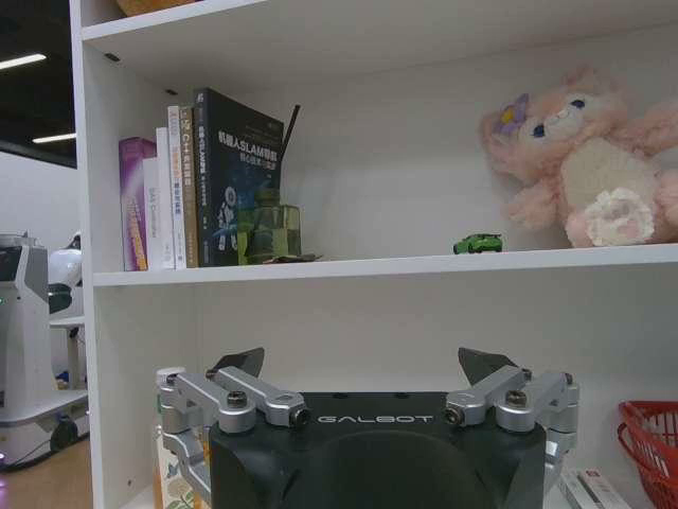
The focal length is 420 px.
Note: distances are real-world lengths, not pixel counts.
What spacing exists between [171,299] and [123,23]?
0.431 meters

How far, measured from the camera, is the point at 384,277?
0.722 meters

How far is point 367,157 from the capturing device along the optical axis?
728mm

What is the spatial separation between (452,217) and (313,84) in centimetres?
34.5

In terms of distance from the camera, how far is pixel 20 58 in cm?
464.0

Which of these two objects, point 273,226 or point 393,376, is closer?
point 273,226

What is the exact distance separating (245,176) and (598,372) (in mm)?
631

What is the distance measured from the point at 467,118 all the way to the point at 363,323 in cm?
38.6

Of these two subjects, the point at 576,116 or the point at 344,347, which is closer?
the point at 576,116

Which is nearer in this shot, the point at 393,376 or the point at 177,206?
the point at 177,206

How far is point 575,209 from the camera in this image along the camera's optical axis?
552 millimetres

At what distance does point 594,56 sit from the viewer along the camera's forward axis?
2.096 feet

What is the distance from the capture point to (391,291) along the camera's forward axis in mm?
719

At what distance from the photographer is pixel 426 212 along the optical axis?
70.3 cm

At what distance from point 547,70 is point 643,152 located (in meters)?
0.207

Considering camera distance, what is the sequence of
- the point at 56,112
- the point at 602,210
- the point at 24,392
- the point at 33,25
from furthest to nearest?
the point at 56,112
the point at 33,25
the point at 24,392
the point at 602,210

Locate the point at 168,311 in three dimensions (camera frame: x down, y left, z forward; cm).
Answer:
(9.2, 30.3, 74.0)

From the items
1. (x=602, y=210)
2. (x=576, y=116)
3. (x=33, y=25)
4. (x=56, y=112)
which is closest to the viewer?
(x=602, y=210)

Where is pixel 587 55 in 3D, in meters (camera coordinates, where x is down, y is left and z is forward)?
(-0.313, -0.380, 0.641)

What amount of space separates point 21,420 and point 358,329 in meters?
2.522

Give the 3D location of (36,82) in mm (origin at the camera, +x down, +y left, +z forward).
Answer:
(-2402, 4121, 5683)

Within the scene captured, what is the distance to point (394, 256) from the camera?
71.7 centimetres

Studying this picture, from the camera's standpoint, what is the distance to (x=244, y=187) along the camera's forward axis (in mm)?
670
